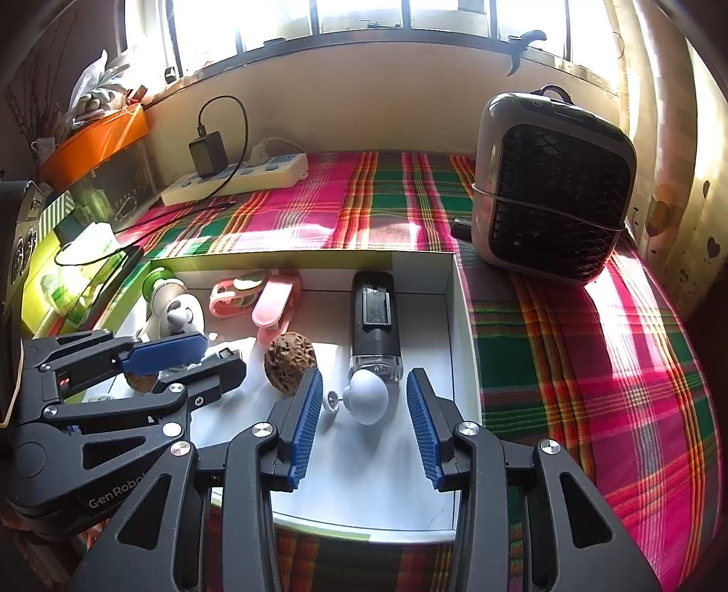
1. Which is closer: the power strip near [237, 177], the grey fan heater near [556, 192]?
The grey fan heater
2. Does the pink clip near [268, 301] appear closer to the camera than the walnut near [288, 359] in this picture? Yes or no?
No
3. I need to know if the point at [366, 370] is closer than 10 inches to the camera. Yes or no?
Yes
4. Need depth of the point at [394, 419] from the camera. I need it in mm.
128 millimeters
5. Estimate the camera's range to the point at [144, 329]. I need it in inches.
7.0 inches
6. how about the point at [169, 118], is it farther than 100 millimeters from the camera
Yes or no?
Yes
